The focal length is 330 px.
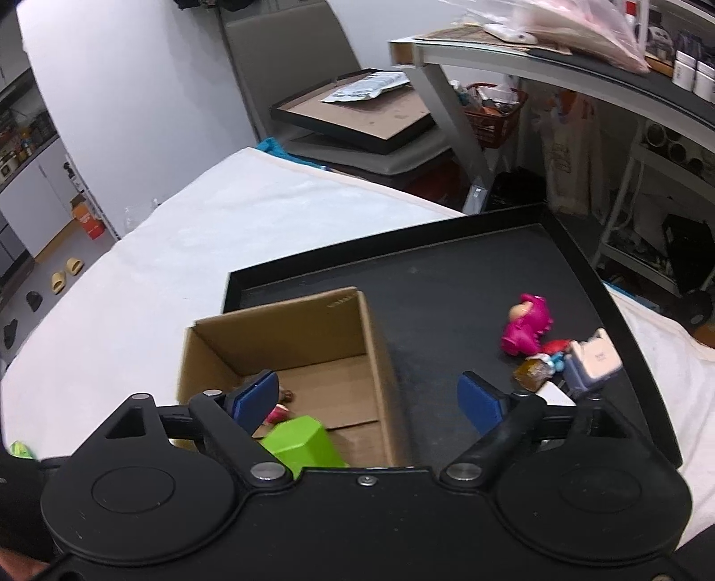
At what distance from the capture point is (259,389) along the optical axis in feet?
0.36

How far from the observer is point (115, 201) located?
1.15m

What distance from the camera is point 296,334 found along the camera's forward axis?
0.27 meters

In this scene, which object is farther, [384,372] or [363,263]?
[363,263]

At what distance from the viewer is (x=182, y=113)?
1.20 m

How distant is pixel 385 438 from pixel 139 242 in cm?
61.5

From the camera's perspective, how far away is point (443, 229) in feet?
1.22

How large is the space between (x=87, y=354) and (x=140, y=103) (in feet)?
4.14

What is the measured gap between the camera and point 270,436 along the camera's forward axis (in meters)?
0.22

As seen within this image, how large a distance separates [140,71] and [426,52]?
138.7cm

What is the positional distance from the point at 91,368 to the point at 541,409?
53.5 centimetres

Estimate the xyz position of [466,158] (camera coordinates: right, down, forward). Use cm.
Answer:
(19.2, -26.3, 59.1)

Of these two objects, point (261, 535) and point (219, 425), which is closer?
point (261, 535)

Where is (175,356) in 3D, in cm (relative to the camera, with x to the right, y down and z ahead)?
(-23.1, 7.5, 34.8)

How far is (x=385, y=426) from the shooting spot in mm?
176

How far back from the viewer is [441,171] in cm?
71.4

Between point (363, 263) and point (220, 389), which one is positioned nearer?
point (220, 389)

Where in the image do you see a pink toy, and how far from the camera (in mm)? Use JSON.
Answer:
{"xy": [527, 324], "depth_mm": 276}
